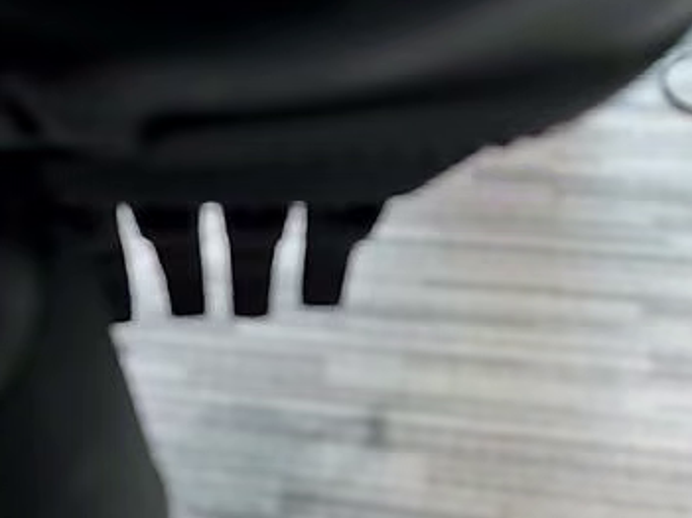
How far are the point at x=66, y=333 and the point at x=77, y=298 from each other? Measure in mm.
5mm.
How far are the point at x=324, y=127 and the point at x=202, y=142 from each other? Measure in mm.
12mm.
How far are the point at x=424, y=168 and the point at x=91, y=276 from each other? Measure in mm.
43mm.
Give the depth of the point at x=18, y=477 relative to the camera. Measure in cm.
6.4cm.
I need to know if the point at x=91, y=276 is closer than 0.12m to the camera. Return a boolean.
True
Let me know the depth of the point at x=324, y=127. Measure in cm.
5.9cm.
